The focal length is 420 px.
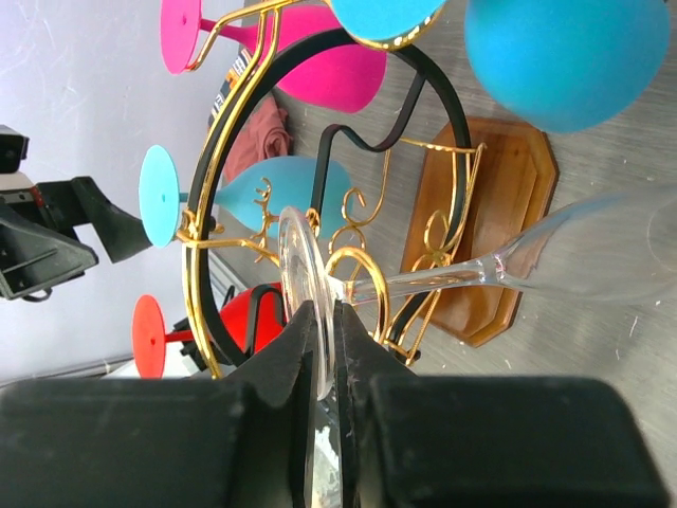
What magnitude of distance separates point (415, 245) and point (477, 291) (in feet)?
0.284

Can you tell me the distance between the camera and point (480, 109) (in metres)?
0.398

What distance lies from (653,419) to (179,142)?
830mm

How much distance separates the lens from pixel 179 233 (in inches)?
9.01

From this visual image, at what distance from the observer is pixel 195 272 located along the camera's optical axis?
9.04 inches

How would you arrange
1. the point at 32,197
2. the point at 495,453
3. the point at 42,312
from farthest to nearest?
the point at 42,312 > the point at 32,197 > the point at 495,453

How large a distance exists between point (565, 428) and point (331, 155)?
56.2 centimetres

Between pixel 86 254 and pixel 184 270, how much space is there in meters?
0.163

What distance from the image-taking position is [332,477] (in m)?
0.629

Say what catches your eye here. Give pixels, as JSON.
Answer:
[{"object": "wine glass", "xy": [592, 249]}, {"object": "clear glass", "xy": [456, 277]}]

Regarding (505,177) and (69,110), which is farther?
(69,110)

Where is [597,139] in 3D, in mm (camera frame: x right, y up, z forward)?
(208, 94, 324)

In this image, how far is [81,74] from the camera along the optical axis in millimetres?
680

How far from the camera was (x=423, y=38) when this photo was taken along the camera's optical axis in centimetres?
44.1

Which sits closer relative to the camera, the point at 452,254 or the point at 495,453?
the point at 495,453

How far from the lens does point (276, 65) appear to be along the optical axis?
22.0 centimetres

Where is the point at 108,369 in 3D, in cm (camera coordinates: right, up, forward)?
(-50.4, -24.9, 92.5)

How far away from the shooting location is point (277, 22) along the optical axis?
213 mm
